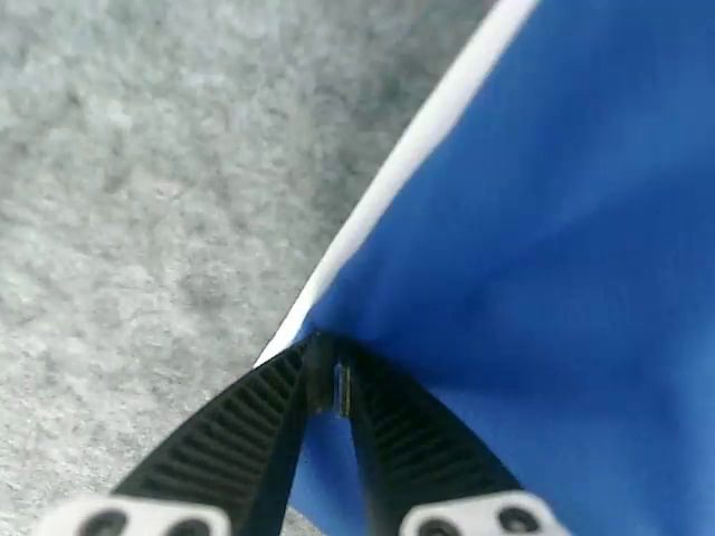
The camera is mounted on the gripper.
(1) depth of the surface at [609, 287]
Measure in centimeters. Leave out the unit.
Solution: 11.2
(2) Which is closer: the surface at [55, 401], the surface at [667, 180]?
Solution: surface at [667, 180]
(3) Estimate the camera's range to the surface at [501, 139]. Measure in centimeters. Leave out the unit.
Solution: 9.8
(4) Could you estimate how far the blue shirt at [536, 223] is from the camera? Measure in centimeters. Leave out the unit.
Solution: 10.5
(5) I'm checking: the surface at [197, 63] further than 5 centimetres from the camera? (yes/no)
Solution: Yes.
(6) How far is the surface at [323, 430] from where the picture was taken? Measure in centimeters. Leave out the unit.
Solution: 12.7
(7) Where along the depth axis is the surface at [492, 258], counting from the camera? Measure in centimeters. Leave out the unit.
Solution: 11.1
(8) need distance the blue shirt at [536, 223] to the surface at [501, 139]
Measure in centimeters. Leave out the unit.
Solution: 2.0
